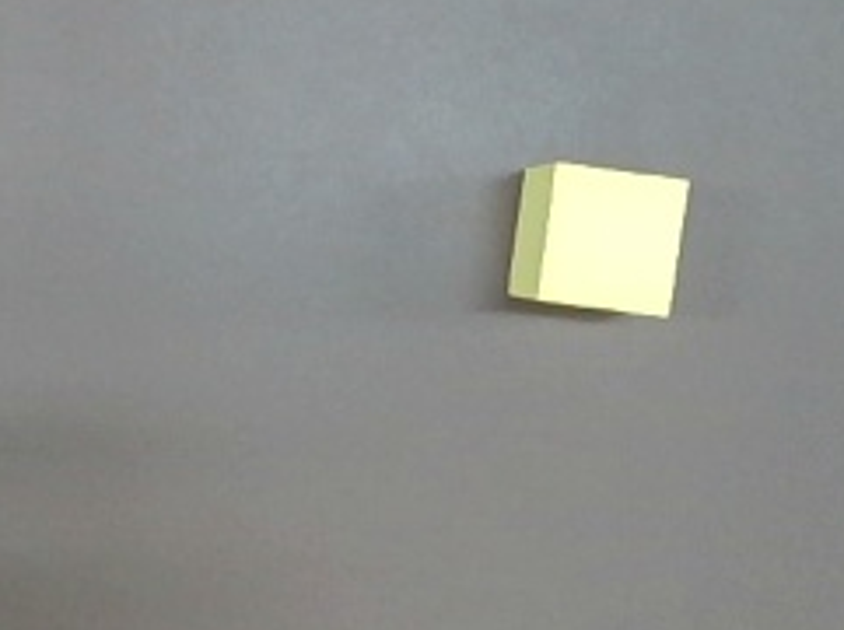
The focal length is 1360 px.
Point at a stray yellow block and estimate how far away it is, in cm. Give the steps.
Location: (604, 232)
Endpoints: (588, 305), (607, 170)
Span in the image = sqrt((607 - 588)^2 + (305 - 170)^2) = 136 px
Actual span: about 6.0 cm
Depth = focal length * actual span / span in the image = 1360 * 6.0 / 136 = 60.0 cm
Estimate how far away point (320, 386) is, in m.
0.659
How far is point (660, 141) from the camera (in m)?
0.653
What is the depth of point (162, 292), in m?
0.655
